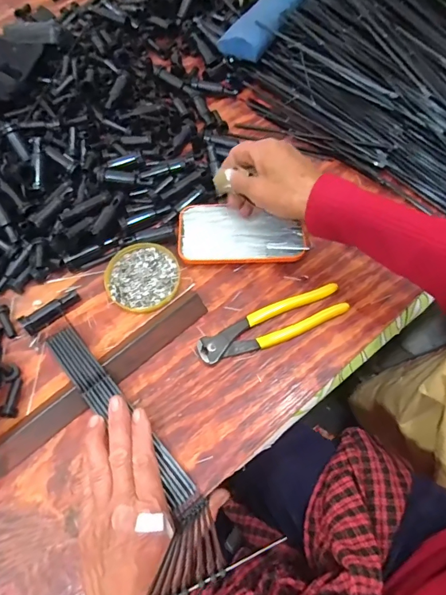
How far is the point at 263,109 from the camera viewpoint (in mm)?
595

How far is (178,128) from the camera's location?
1.890 ft

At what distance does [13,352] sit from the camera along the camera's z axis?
44.8 centimetres

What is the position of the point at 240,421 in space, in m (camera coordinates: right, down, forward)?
(0.017, 0.122, 0.410)

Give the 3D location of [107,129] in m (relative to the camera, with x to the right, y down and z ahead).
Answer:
(-0.161, -0.235, 0.582)

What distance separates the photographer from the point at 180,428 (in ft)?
1.34

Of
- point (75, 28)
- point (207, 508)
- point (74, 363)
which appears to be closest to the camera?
point (207, 508)

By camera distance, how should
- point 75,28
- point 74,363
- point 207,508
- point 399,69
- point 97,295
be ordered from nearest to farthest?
1. point 207,508
2. point 74,363
3. point 97,295
4. point 399,69
5. point 75,28

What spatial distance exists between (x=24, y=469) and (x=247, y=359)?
0.786ft

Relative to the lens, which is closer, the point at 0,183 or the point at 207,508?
the point at 207,508

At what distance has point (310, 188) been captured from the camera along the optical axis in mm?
383

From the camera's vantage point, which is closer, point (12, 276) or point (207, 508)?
point (207, 508)

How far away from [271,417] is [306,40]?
50.5cm

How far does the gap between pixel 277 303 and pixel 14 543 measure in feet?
1.11

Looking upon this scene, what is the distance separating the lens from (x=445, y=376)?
0.63 m

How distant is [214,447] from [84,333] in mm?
185

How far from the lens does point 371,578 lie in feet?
1.26

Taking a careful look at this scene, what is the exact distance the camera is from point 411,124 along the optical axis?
1.751 ft

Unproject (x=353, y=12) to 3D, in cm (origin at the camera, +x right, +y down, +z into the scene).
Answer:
(17.8, -38.7, 56.6)

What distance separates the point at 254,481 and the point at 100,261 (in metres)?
0.37

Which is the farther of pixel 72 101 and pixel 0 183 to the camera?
pixel 72 101

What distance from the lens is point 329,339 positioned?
44.5 centimetres

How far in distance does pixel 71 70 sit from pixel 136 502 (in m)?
0.56
